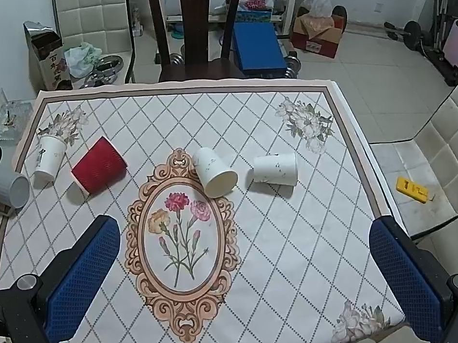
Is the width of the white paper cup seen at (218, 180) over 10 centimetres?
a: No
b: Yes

a

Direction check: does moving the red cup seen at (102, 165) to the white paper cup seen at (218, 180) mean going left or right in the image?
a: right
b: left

a

